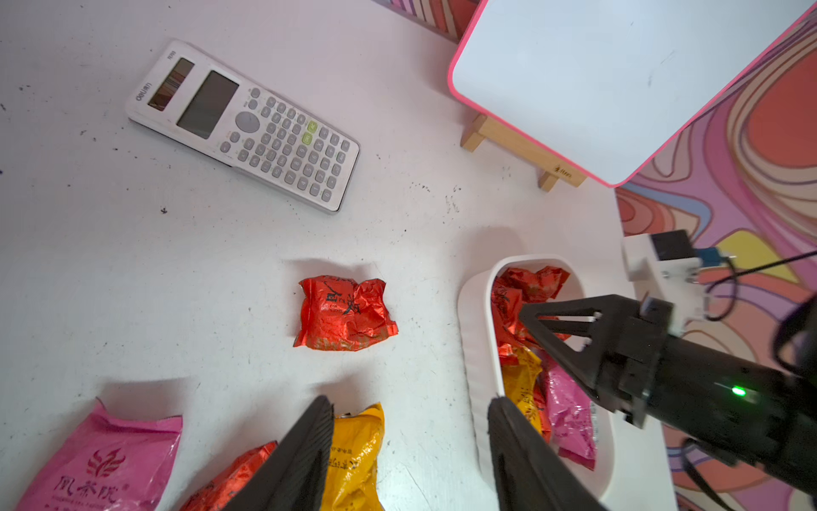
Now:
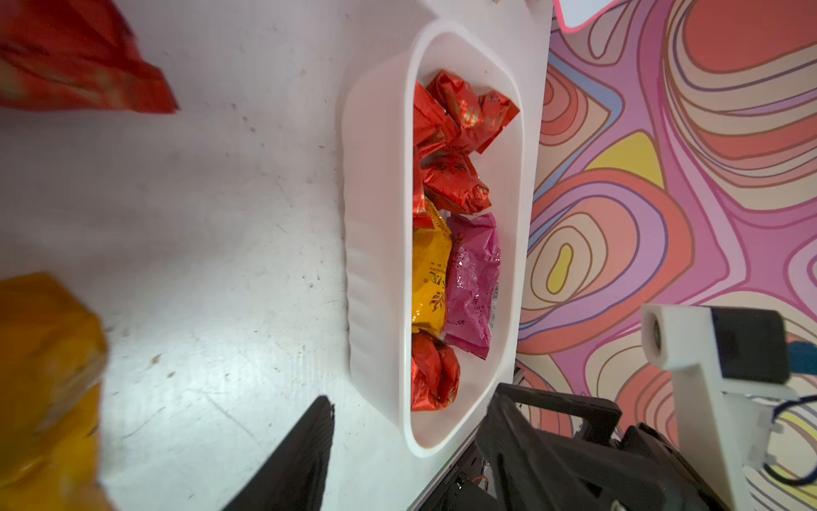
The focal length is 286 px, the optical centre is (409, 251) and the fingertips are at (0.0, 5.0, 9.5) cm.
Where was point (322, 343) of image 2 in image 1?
[460, 444]
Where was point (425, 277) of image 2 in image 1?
[518, 398]
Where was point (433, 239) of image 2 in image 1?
[521, 371]
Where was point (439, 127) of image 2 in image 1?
[516, 297]
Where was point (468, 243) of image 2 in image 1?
[554, 369]
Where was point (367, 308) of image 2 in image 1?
[483, 419]
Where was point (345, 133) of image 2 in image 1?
[460, 314]
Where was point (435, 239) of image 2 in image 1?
[522, 371]
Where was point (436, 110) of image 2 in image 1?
[510, 289]
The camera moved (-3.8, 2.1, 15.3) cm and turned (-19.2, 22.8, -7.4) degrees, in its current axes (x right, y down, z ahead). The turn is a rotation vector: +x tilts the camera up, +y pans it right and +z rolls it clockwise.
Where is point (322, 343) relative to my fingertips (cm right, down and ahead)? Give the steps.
Match in image 1: (460, 444)
Lens distortion: small, but non-square pixels can throw off triangulation
Estimated depth ≈ 18.7 cm
Right of the camera ≈ -5.7 cm
Down from the camera ≈ 5.6 cm
From the fingertips = (right, down, depth) - fingertips = (-5.7, 5.6, 18.7) - (0.0, 5.0, 9.5) = (-5.7, 0.6, 9.2) cm
Between the fingers? no
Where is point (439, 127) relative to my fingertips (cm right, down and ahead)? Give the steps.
Match in image 1: (516, 297)
Lens distortion: small, but non-square pixels can throw off triangulation
Estimated depth ≈ 19.1 cm
Right of the camera ≈ 2.0 cm
Down from the camera ≈ -7.7 cm
From the fingertips = (right, down, depth) - fingertips = (2.0, -7.7, 19.1) - (0.0, 5.0, 9.5) = (2.0, -12.7, 9.6) cm
Between the fingers? no
